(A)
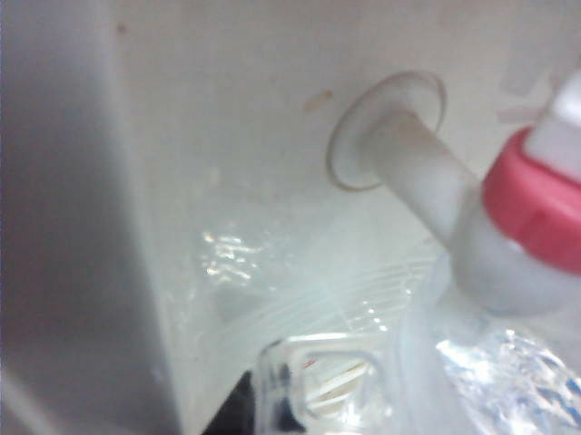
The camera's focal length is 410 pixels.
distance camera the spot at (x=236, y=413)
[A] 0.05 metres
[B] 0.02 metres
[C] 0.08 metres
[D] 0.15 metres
[C]
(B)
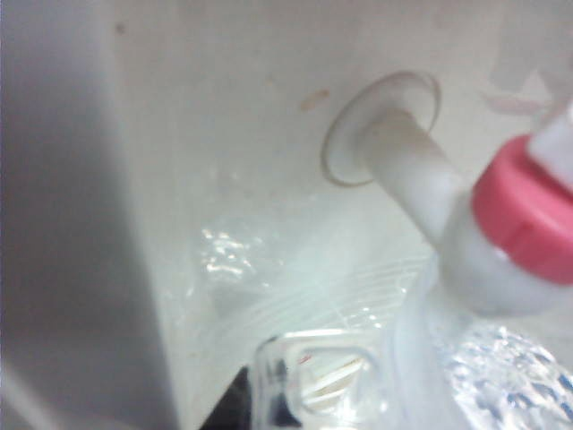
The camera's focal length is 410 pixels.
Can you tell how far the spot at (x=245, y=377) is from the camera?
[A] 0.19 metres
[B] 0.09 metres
[B]
